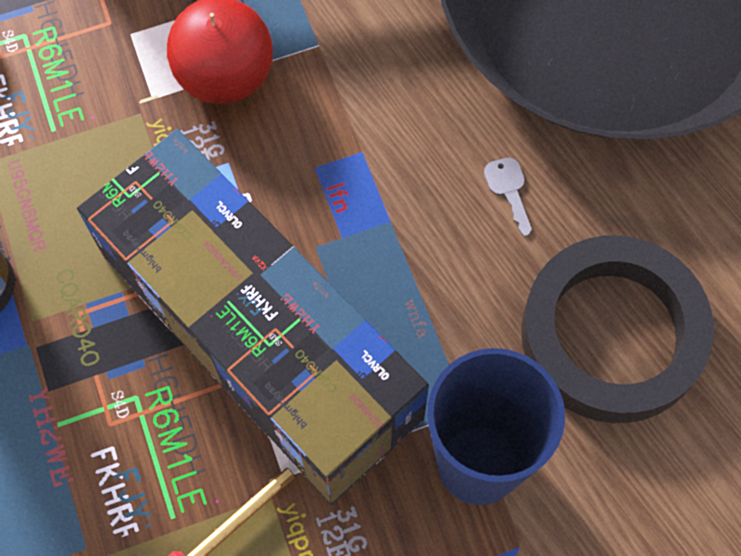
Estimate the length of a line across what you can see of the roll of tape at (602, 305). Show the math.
Real span ≈ 11.1 cm
Opposite edges: (561, 251), (676, 403)
Span in the image = √((676 − 561)² + (403 − 251)²) = 191 px
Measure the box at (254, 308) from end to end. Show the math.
Real span ≈ 21.9 cm
Opposite edges: (126, 169), (388, 453)
Span in the image = √((388 − 126)² + (453 − 169)²) = 386 px
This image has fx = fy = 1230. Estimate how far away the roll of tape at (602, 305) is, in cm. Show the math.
Depth = focal length × real span ÷ span in the image = 1230 × 11.1 ÷ 191 = 71.5 cm
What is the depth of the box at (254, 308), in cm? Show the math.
Depth = focal length × real span ÷ span in the image = 1230 × 21.9 ÷ 386 = 69.8 cm
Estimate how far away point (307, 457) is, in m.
0.638
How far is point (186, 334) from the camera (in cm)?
68.6
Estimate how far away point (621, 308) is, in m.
0.747
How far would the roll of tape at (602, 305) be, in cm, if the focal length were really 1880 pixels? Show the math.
Depth = focal length × real span ÷ span in the image = 1880 × 11.1 ÷ 191 = 109.3 cm
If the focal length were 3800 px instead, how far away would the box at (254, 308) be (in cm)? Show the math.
Depth = focal length × real span ÷ span in the image = 3800 × 21.9 ÷ 386 = 215.6 cm
